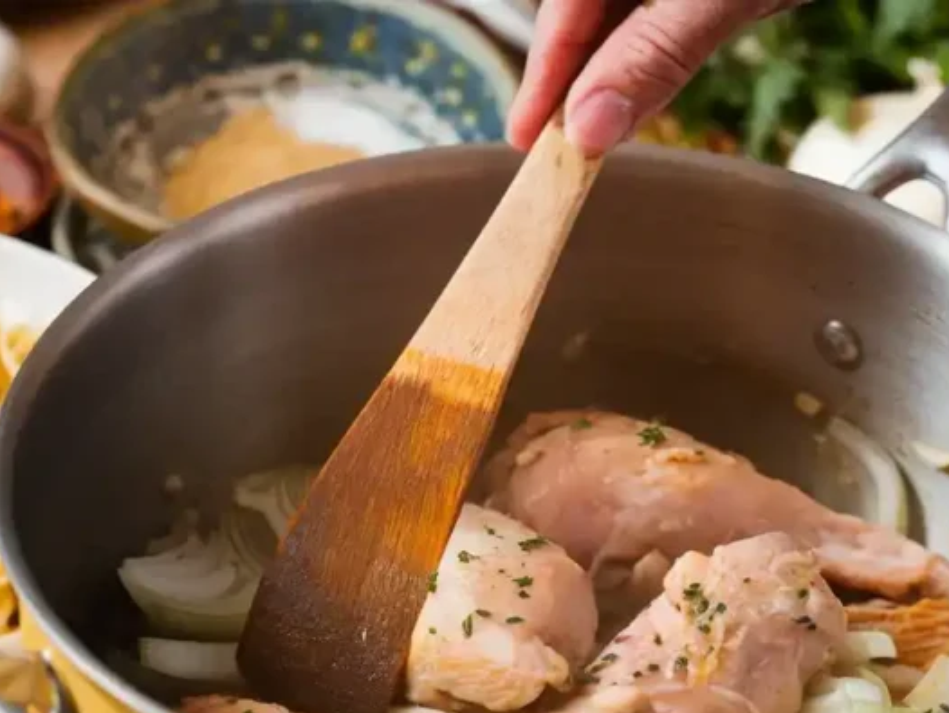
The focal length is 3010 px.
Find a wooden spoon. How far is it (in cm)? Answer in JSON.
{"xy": [410, 468], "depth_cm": 65.7}
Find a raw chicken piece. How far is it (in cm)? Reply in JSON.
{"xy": [682, 506], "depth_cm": 69.5}
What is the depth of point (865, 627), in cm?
67.7
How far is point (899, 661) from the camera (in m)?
0.68
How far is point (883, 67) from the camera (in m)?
0.89
